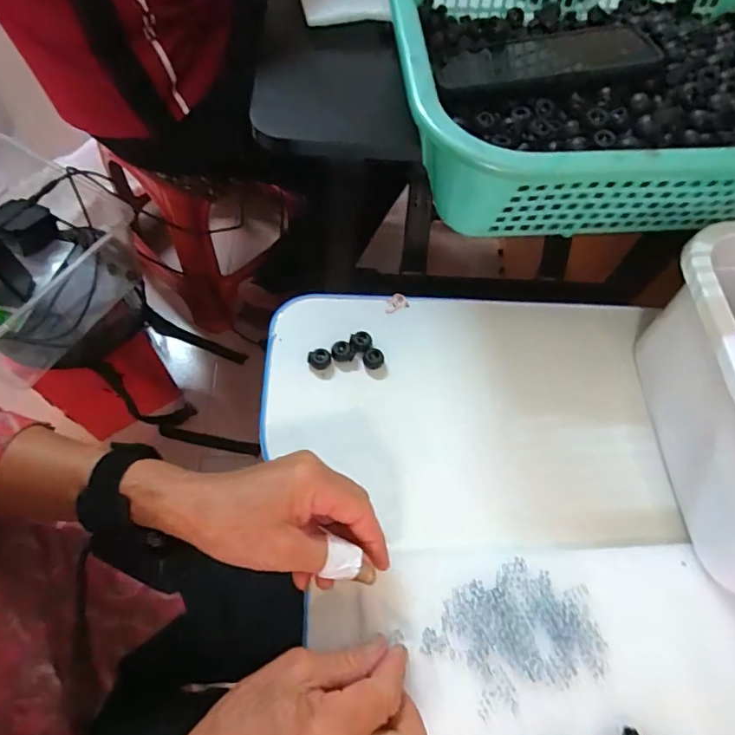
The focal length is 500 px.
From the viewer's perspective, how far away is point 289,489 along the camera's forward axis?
11.61 inches

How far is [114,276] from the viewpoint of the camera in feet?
2.625

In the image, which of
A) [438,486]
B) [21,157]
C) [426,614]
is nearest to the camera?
[426,614]

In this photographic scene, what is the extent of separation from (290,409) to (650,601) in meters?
0.285

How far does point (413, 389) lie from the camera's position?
421mm

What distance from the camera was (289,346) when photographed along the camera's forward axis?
0.431m

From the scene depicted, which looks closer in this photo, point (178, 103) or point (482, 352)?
point (482, 352)

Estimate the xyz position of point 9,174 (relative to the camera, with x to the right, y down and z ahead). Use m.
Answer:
(-0.845, -0.455, 1.130)

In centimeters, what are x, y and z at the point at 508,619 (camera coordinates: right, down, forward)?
(9.1, 16.4, 34.0)

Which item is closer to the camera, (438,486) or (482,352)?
(438,486)

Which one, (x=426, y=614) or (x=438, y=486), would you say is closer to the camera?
(x=426, y=614)

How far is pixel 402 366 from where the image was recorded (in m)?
0.429

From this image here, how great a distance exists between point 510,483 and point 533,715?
5.72 inches

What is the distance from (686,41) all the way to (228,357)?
0.967 meters

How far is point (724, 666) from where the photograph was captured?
0.342 metres

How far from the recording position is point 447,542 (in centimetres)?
37.0

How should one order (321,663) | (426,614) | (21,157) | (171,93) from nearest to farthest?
(321,663) < (426,614) < (171,93) < (21,157)

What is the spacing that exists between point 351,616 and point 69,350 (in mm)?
629

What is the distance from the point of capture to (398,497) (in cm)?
38.3

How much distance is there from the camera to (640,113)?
1.197ft

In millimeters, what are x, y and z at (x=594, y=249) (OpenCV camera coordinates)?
(258, -136, 586)

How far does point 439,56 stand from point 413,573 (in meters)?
0.427

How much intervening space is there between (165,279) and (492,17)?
883 millimetres
